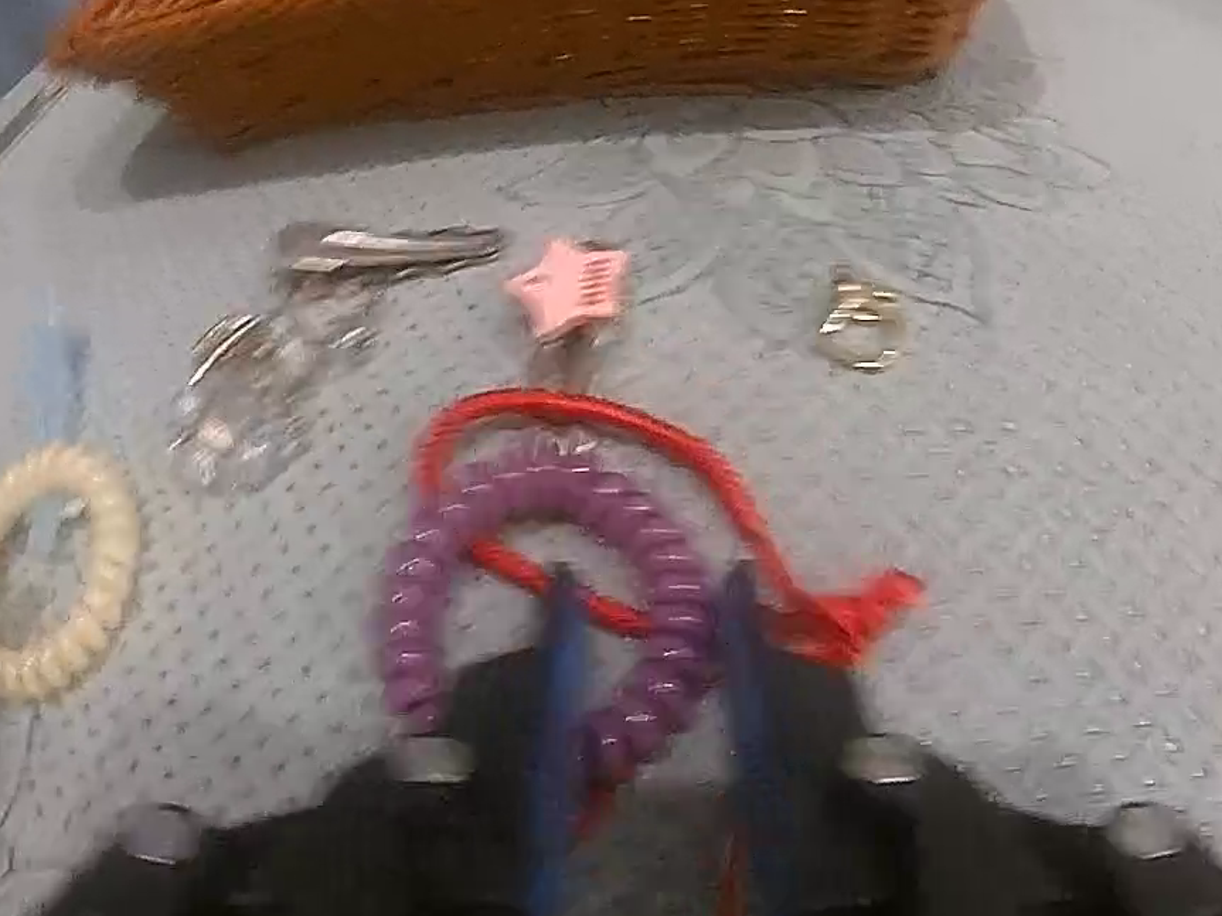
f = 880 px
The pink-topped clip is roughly 22mm across.
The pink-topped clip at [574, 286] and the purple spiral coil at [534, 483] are 42mm apart.
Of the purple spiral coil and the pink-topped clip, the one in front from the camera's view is the purple spiral coil.
